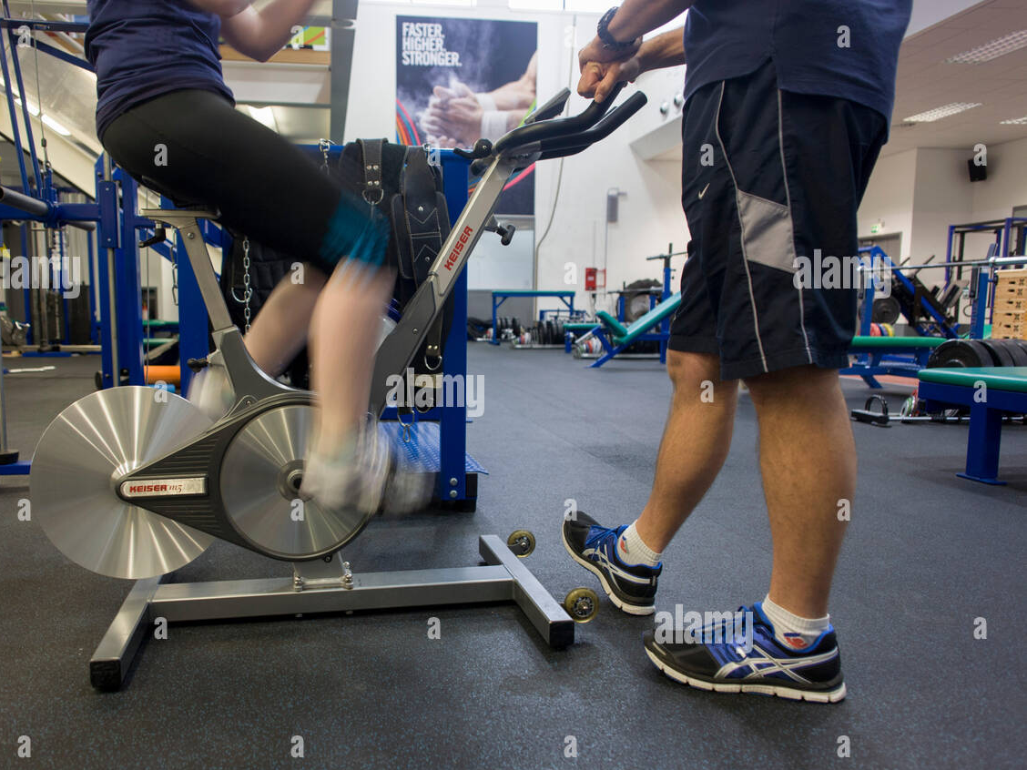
* **the white ankle sock @ (x=793, y=625) depth (m):** 1.25
* **closest between the blue and white sneaker @ (x=750, y=661) and the chain @ (x=246, y=280):** blue and white sneaker
* **est. length of the blue and white sneaker @ (x=750, y=661) (m):** 0.29
